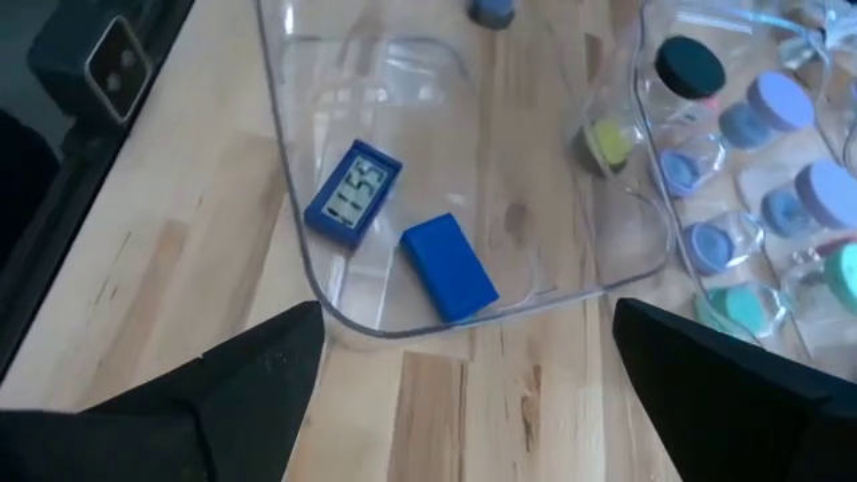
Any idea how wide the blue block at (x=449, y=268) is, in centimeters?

3.7 cm.

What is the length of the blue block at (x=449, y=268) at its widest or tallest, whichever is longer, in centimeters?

6.2 cm.

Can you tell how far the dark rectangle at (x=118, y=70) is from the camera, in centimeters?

22.8 cm.

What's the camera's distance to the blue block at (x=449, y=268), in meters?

0.256 m.

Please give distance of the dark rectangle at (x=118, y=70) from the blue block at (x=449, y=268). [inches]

8.2 in.

